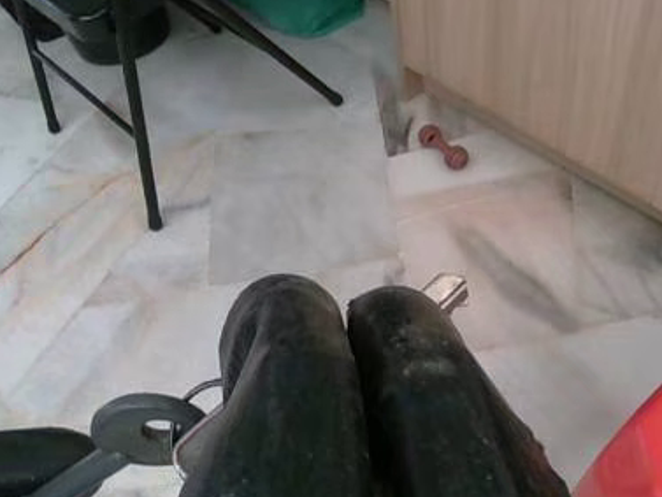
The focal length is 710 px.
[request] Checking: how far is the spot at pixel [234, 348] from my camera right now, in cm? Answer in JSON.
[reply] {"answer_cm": 9.0}
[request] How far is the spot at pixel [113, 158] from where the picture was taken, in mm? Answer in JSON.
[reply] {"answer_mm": 1462}
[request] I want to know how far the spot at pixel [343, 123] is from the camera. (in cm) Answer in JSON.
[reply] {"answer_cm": 138.3}
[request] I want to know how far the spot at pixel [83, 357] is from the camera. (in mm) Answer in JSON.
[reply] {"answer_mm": 1151}
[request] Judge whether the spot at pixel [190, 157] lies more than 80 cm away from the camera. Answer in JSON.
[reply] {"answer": true}
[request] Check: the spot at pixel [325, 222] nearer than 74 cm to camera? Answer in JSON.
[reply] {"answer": false}
